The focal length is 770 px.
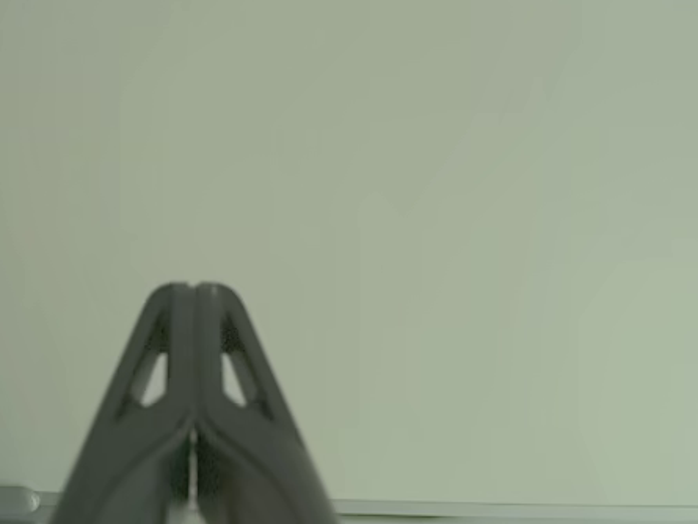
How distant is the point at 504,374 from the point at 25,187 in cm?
48.8

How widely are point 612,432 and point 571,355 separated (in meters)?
0.126

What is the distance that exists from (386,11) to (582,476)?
1.875ft

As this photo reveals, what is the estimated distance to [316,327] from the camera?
742 millimetres

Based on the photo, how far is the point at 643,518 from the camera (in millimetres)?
935

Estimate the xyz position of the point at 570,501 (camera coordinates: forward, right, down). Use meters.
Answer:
(0.921, 0.241, 0.265)

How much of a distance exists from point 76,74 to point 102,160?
7.7 centimetres

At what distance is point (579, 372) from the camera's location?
0.798 meters

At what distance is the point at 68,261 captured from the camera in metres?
0.670

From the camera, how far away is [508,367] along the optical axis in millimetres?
791

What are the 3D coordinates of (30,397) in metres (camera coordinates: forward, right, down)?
(0.767, -0.332, 0.145)

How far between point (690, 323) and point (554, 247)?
0.527ft

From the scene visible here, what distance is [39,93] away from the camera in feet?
1.876

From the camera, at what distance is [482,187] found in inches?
26.11

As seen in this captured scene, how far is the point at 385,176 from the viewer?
0.650 meters

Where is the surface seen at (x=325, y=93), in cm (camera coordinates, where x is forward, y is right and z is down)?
(60.2, -1.8, -13.1)

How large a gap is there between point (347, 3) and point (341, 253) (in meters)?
0.221

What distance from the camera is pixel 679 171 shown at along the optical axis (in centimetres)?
66.7
